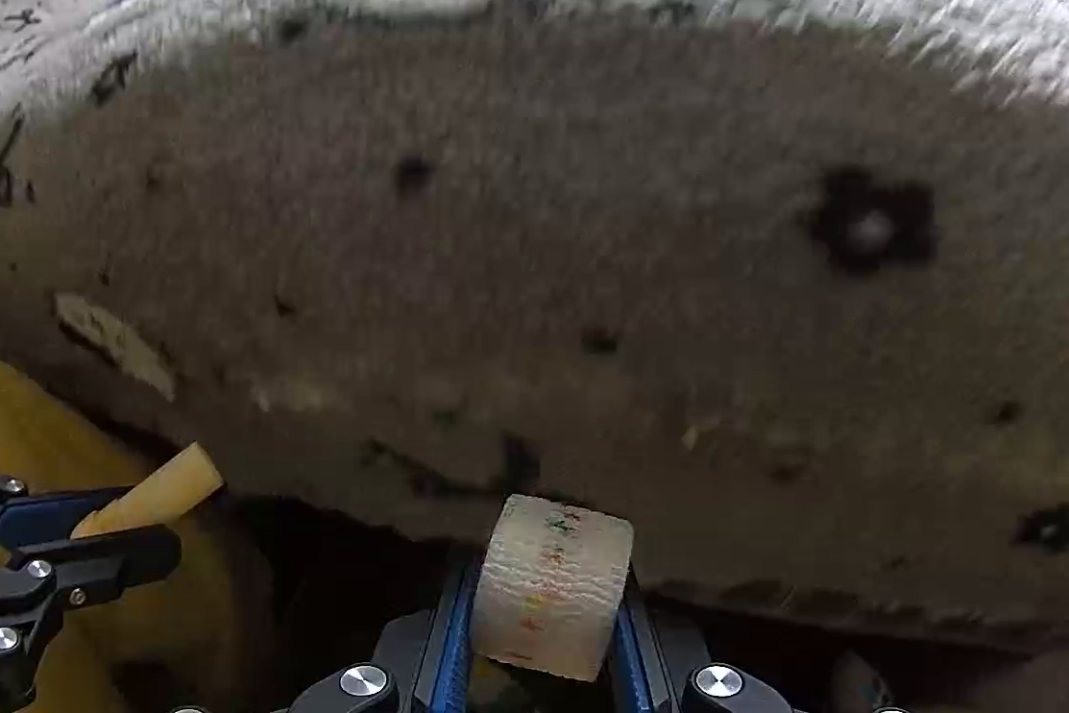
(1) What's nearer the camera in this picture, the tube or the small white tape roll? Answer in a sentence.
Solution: The small white tape roll is the nearer one.
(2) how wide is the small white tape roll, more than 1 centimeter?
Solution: yes
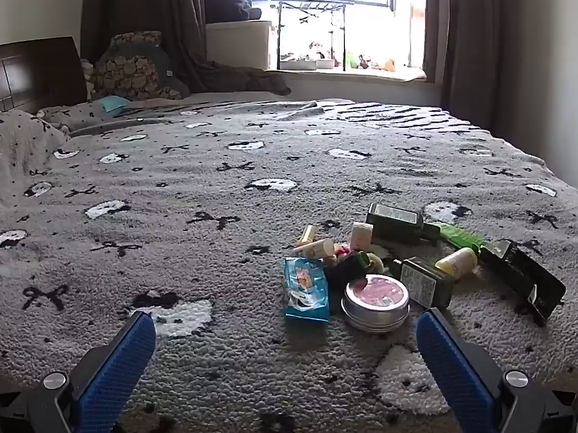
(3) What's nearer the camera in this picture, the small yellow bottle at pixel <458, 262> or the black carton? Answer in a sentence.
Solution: The black carton is the nearer one.
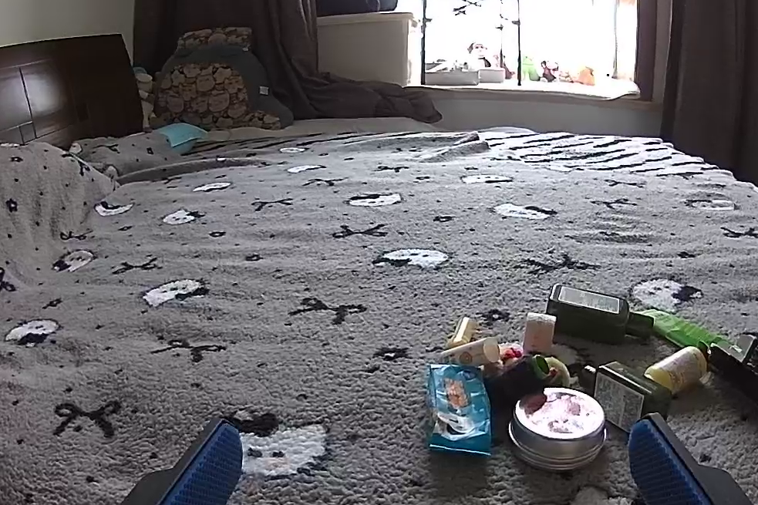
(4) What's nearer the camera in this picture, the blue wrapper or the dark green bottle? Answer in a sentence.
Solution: The blue wrapper is the nearer one.
